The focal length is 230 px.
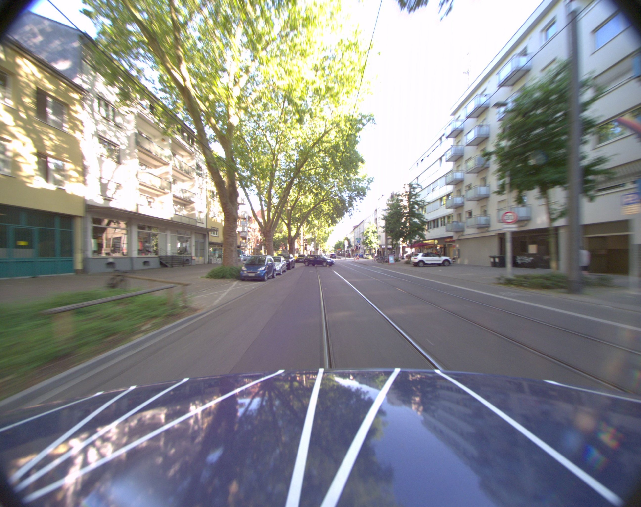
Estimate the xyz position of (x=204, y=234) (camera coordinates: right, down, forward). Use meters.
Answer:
(-16.05, -2.93, 30.89)

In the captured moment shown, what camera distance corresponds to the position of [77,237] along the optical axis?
1512cm

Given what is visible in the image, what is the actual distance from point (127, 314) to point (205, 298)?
314cm

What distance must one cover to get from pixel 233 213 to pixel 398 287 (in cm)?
1047

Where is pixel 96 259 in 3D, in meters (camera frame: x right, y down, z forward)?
(-16.21, 0.23, 16.16)

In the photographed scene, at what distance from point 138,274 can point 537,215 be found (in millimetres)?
29563

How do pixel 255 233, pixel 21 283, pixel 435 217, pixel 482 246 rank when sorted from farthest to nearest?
pixel 255 233 → pixel 435 217 → pixel 482 246 → pixel 21 283

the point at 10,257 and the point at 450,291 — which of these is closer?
the point at 450,291

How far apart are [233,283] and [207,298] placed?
4230mm

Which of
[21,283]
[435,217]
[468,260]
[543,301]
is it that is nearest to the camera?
[543,301]

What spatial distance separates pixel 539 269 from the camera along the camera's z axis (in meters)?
17.2

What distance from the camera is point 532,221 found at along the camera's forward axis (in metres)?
16.5

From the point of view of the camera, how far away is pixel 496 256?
1967cm

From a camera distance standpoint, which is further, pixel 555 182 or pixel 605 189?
pixel 605 189

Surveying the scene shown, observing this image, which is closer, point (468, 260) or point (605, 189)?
point (605, 189)

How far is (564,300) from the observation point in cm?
767

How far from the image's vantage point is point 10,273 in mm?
12065

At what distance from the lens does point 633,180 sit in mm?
11268

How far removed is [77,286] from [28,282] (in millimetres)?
3903

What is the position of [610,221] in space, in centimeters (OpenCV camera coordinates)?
(1556, -187, 1213)

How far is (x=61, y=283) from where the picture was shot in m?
11.6

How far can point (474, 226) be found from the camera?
21.3 m

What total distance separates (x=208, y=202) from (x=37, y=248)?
19981 millimetres
